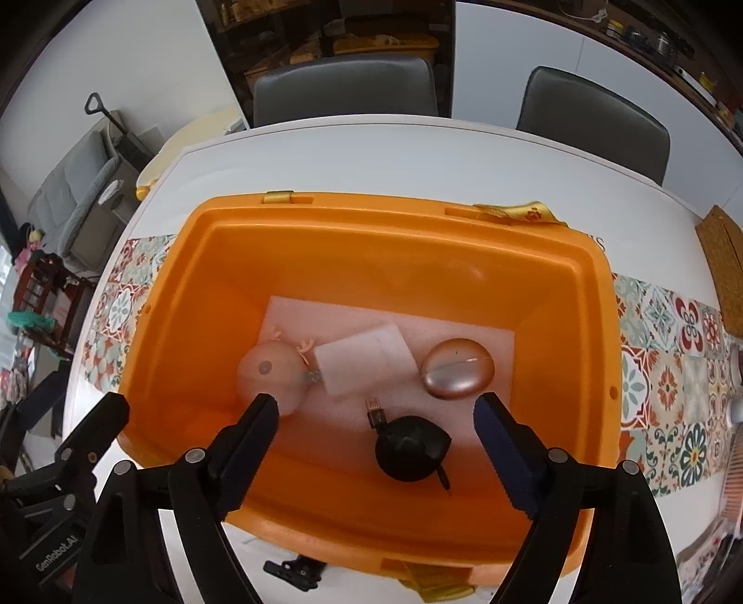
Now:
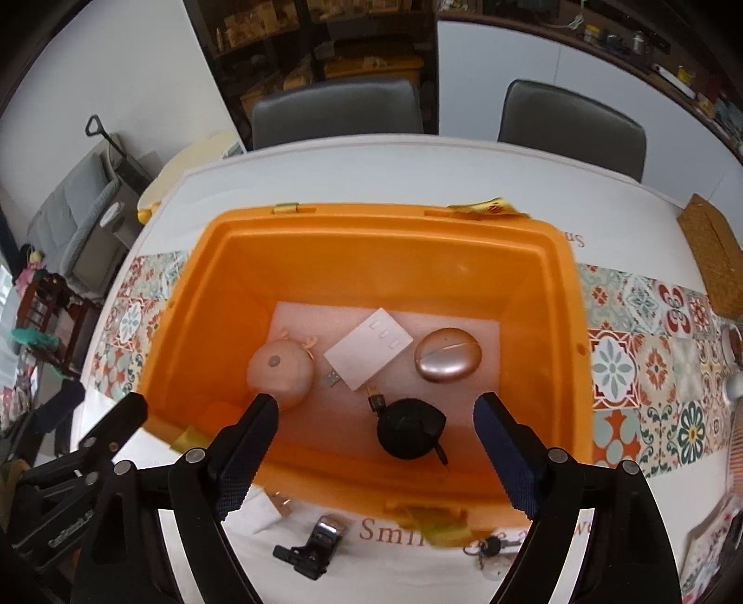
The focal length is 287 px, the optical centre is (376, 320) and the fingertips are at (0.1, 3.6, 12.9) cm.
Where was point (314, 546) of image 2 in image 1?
[306, 559]
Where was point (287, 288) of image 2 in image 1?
[281, 283]
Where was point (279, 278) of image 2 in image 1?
[272, 271]
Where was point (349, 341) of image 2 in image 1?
[348, 348]
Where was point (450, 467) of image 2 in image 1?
[452, 491]
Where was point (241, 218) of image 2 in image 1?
[227, 207]
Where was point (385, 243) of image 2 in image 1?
[395, 243]
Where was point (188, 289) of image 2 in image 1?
[169, 284]
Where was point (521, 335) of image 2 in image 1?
[539, 349]
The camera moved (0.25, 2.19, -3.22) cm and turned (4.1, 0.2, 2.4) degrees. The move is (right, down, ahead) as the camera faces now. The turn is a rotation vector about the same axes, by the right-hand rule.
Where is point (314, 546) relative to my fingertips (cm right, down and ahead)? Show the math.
Same point in image 1: (306, 559)
Lens distortion: too large to triangulate
Estimated depth ≈ 20.2 cm
Right of the camera ≈ -5.8 cm
Down from the camera ≈ 21.1 cm
Offset = (right, down, depth) - fingertips = (-5.8, 21.1, 20.2) - (0.1, 3.6, 12.9) = (-5.9, 17.5, 7.3) cm
Between the fingers? no
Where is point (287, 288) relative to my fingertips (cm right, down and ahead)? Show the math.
Same point in image 1: (281, 283)
Lens distortion: small
With the camera's turn undone = (281, 283) rotated by (-4.1, -0.2, -2.4) degrees = (279, 308)
Disparity in y = 308 - 288 = 20 px
Pixels from centre = 308 - 320 = -12 px
Depth = (focal length * move down - pixels from centre * move ahead) / disparity = (287 * 2.19 - (-12) * (-3.22)) / 20 = (628.53 - 38.64) / 20 = 589.89 / 20 = 29.5 cm
Right of the camera ≈ -9.4 cm
Down from the camera ≈ -3.4 cm
Offset = (right, down, depth) - fingertips = (-9.4, -3.4, 29.5) - (0.1, 3.6, 12.9) = (-9.5, -7.0, 16.6) cm
Between the fingers? no
